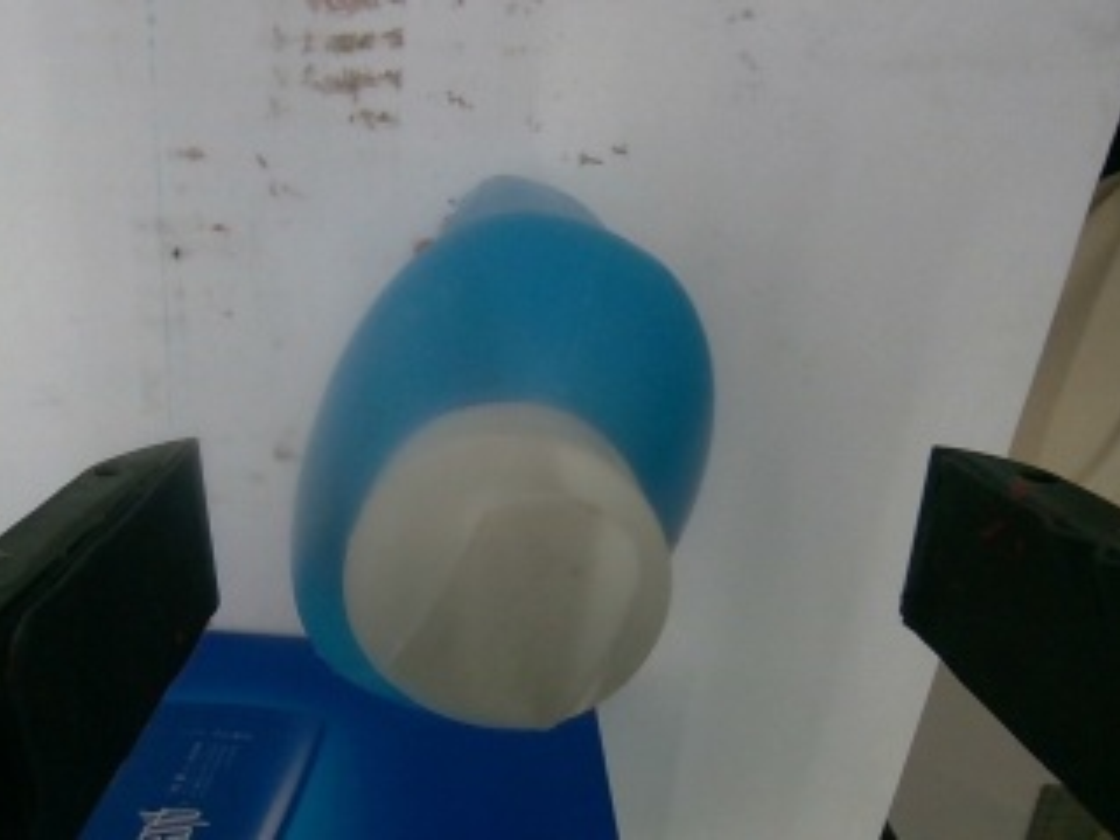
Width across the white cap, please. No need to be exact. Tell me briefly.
Approximately 3 cm.

